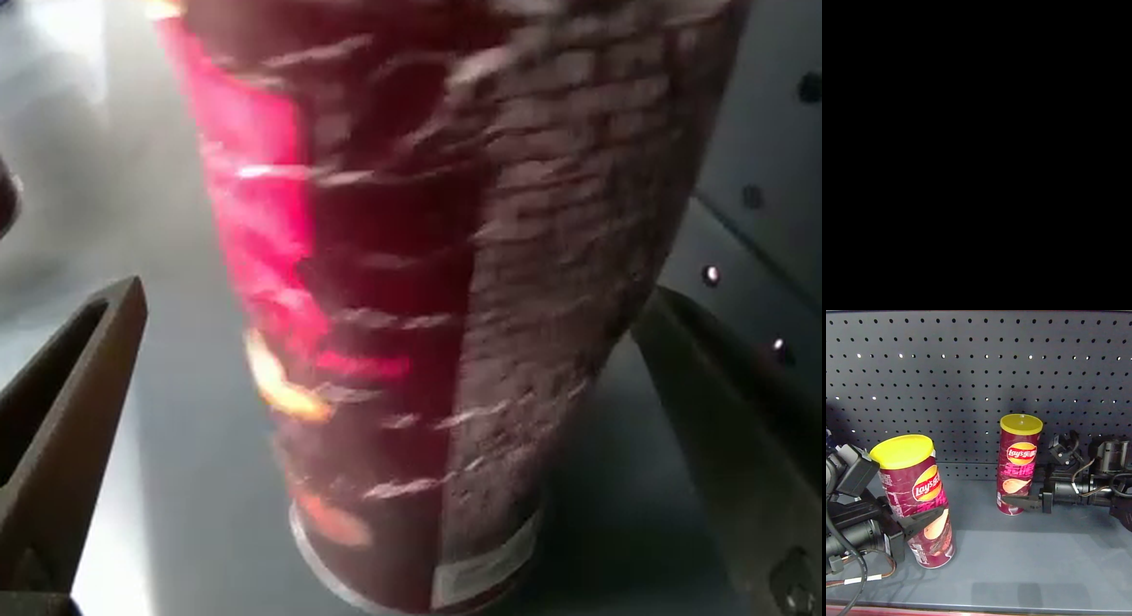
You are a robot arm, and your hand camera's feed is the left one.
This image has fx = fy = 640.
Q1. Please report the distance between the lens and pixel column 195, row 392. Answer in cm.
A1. The camera is 19.7 cm from pixel column 195, row 392.

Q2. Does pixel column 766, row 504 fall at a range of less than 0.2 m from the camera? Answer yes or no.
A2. yes

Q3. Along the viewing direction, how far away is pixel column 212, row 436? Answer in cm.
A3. It's 18.7 cm away.

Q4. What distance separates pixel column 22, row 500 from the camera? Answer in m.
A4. Close to 0.071 m.

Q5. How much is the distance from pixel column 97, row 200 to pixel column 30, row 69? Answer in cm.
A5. It's about 13.7 cm.

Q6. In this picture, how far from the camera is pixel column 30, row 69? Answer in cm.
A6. About 33.0 cm.

